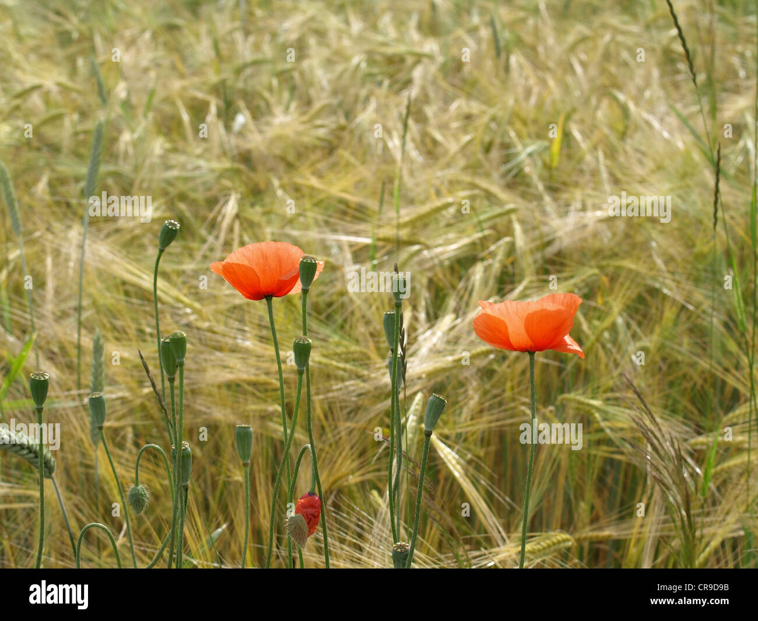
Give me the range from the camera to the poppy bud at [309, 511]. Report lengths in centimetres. Roughly 50.8 cm from the viewpoint.
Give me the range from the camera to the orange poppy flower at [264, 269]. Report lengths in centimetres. Roughly 52.0 cm from the viewpoint.
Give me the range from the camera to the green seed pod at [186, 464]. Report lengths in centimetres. Roughly 53.4 cm from the viewpoint.
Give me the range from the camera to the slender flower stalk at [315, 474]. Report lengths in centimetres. Roughly 50.1 cm from the viewpoint.
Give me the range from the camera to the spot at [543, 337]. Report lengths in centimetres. Roughly 50.7 cm from the viewpoint.
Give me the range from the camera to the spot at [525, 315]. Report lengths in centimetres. Roughly 50.8 cm from the viewpoint.
